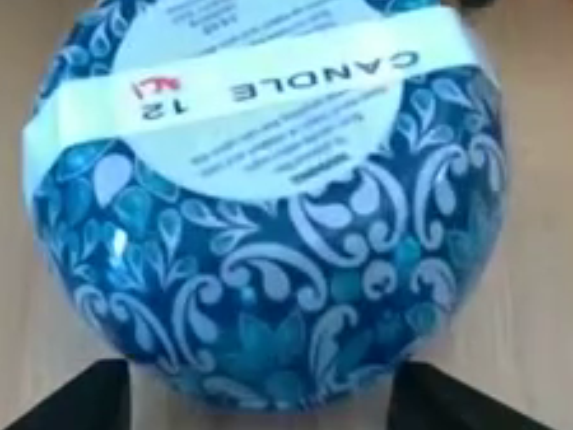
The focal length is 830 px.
Operator: depth of the blue candle tin @ (268, 166)
Measure in mm.
Robot: 89 mm
Operator: depth of point (108, 421)
Measure in mm.
Robot: 85 mm
Operator: depth of point (462, 36)
Measure in mm.
Robot: 100 mm
Operator: depth of point (240, 44)
Measure in mm.
Robot: 97 mm
Operator: depth of point (126, 337)
Measure in mm.
Robot: 92 mm
Operator: depth of point (403, 372)
Measure in mm.
Robot: 105 mm
